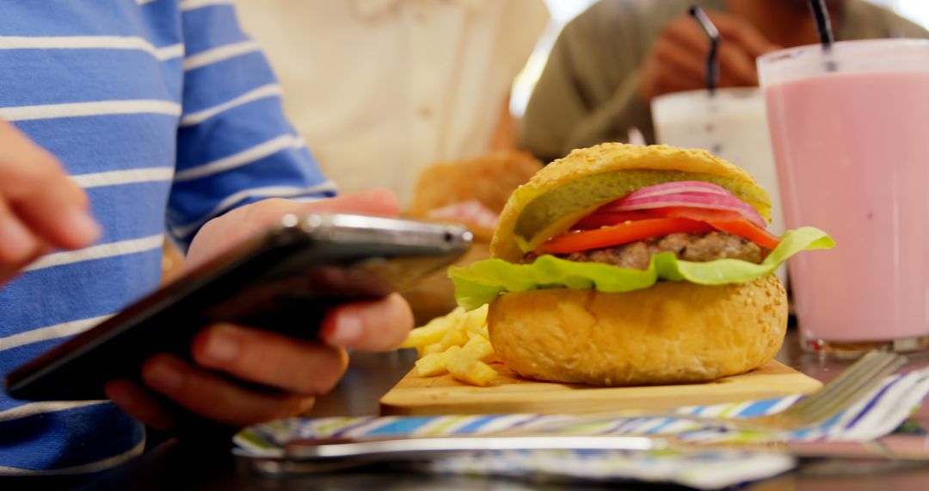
End to end, the bottom bun spans about 10.5 cm.
The distance from the camera to the bottom bun comes out to 50.2 cm.
Of the hamburger near column 634, row 269 and the tomato slice near column 619, row 234, the one you would call bigger is the hamburger.
Along the camera's viewing axis, the tomato slice near column 619, row 234 is 52.0 cm out.
Between the metal fork and the hamburger near column 634, row 269, the more distant from the lens is the hamburger.
From where the picture was taken, the beef patty is about 51.8 cm away.
